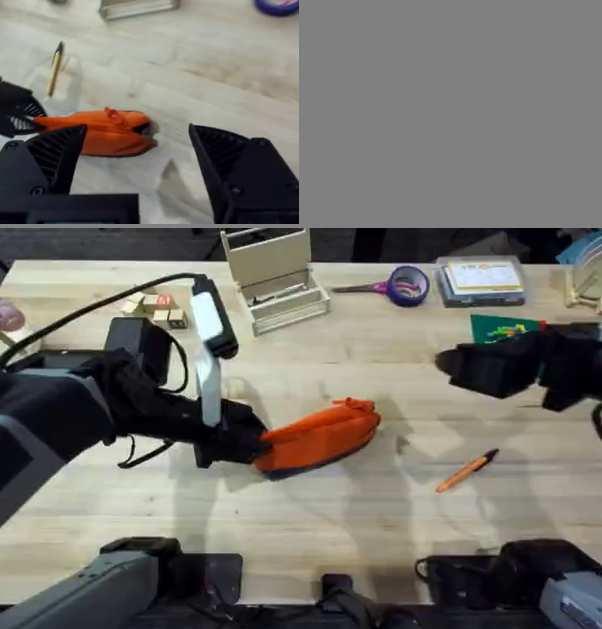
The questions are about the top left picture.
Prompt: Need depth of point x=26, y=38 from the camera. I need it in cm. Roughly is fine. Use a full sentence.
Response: In camera coordinates, point x=26, y=38 has a depth of 62 cm.

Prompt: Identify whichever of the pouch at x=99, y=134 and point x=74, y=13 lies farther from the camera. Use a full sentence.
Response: In terms of distance to the camera, between the pouch at x=99, y=134 and point x=74, y=13 the larger belongs to point x=74, y=13.

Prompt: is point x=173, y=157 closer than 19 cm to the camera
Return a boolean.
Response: false

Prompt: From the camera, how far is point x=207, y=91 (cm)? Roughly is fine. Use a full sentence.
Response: From where the picture was taken, point x=207, y=91 is about 44 cm away.

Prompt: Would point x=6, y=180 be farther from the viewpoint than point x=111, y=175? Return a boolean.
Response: false

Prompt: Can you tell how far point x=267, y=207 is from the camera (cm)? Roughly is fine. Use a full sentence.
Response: The z-distance from the camera to point x=267, y=207 is 10 cm.

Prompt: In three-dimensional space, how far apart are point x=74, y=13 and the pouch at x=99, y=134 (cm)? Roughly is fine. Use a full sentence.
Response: The straight-line distance between point x=74, y=13 and the pouch at x=99, y=134 is 39 cm.

